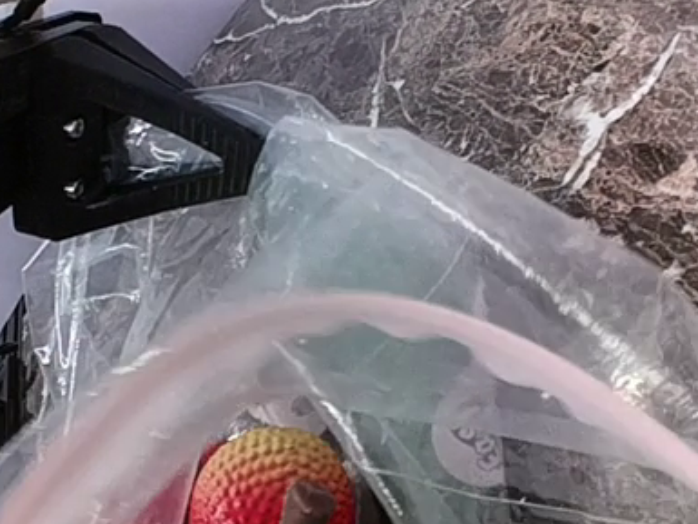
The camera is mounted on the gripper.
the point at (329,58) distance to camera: 36 cm.
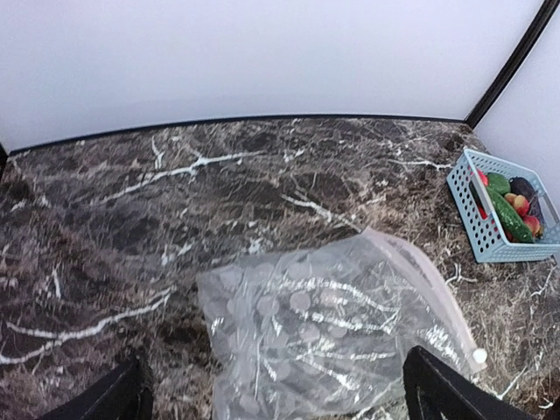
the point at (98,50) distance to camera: 34 cm.
